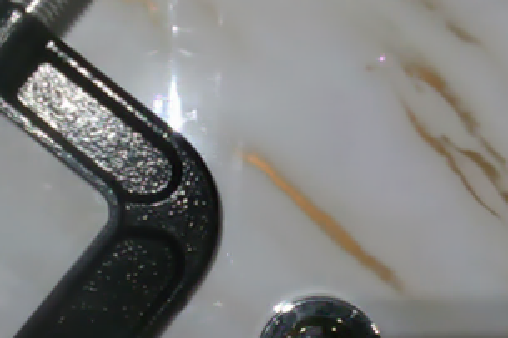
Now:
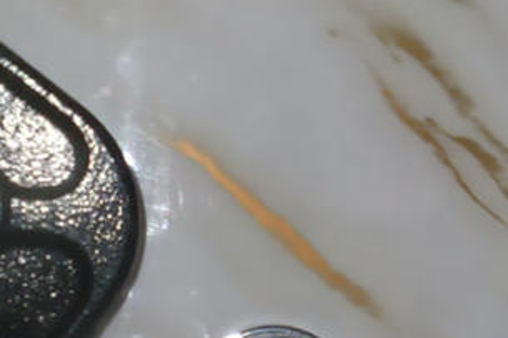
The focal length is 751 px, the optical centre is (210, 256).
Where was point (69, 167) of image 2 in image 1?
[167, 179]
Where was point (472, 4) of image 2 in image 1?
[480, 43]
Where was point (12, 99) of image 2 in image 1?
[125, 127]
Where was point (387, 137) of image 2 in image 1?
[410, 150]
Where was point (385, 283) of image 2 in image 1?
[406, 264]
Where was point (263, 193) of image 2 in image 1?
[313, 195]
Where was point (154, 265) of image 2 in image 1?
[229, 250]
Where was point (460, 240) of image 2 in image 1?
[465, 231]
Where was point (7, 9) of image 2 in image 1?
[114, 50]
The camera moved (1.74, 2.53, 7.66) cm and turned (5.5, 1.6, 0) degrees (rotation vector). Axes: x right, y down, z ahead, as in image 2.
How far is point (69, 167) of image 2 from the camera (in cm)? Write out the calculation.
Match in image 1: (167, 179)
Lens distortion: small
With the camera's turn undone = (167, 179) rotated by (-5.5, -1.6, 0) degrees = (146, 251)
Shift in y = 251 - 167 = 84 px
Pixels from centre = 251 - 256 = -5 px
Depth = (focal length × move down - pixels from centre × move ahead) / shift = (751 × 2.53 - (-5) × 7.66) / 84 = (1900.03 - (-38.3)) / 84 = 1938.33 / 84 = 23.1 cm
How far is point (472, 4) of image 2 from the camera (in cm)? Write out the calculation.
Match in image 1: (480, 43)
Lens distortion: small
With the camera's turn undone = (480, 43) rotated by (-5.5, -1.6, 0) degrees = (451, 121)
Shift in y = 121 - 4 = 117 px
Pixels from centre = 121 - 256 = -135 px
Depth = (focal length × move down - pixels from centre × move ahead) / shift = (751 × 2.53 - (-135) × 7.66) / 117 = (1900.03 - (-1034.1)) / 117 = 2934.13 / 117 = 25.1 cm
